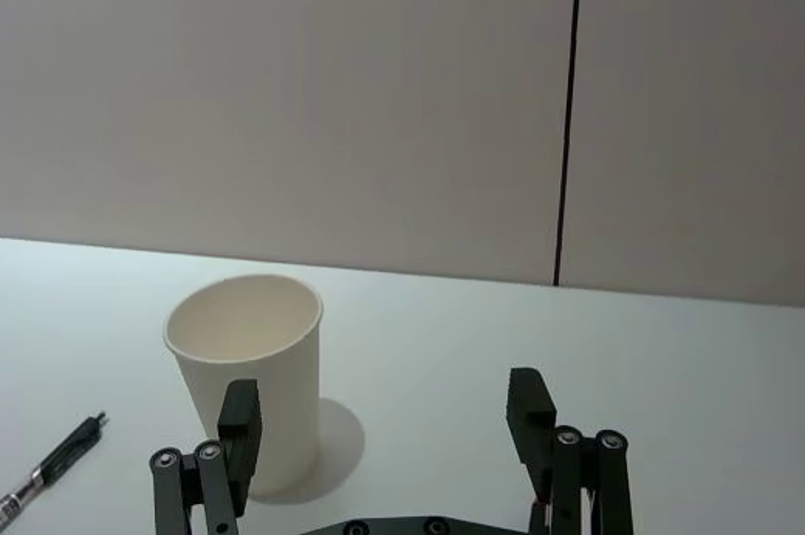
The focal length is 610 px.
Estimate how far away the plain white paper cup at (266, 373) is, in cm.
37.6
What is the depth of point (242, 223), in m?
0.620
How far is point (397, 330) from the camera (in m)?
0.511
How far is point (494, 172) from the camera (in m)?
0.521
